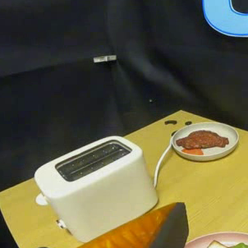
How far off is the white toaster at x=96, y=185 from whoever took this picture, in centimeters? Use a full sentence.
Answer:
The camera is separated from the white toaster at x=96, y=185 by 46.2 centimetres.
Which lies at a shorter distance from the camera: pixel x=87, y=226 or pixel x=138, y=53? Use a full sentence.
Answer:
Between pixel x=87, y=226 and pixel x=138, y=53, the one that comes first in depth is pixel x=87, y=226.
Say which is nearer to the lens: pixel x=41, y=82 or pixel x=136, y=112. Use a full sentence.
Answer:
When pixel x=41, y=82 and pixel x=136, y=112 are compared by distance to the camera, the closer is pixel x=41, y=82.
Camera distance of pixel x=150, y=71, in centimeters? Use a full sentence.
Answer:
The depth of pixel x=150, y=71 is 113.0 centimetres.
Find the depth of pixel x=126, y=38. Use centimeters. Use a full sentence.
Answer:
Along the camera's viewing axis, pixel x=126, y=38 is 112.4 centimetres out.
In this image, is pixel x=180, y=86 over 50 centimetres away from the camera? True or false?
Answer:
True.
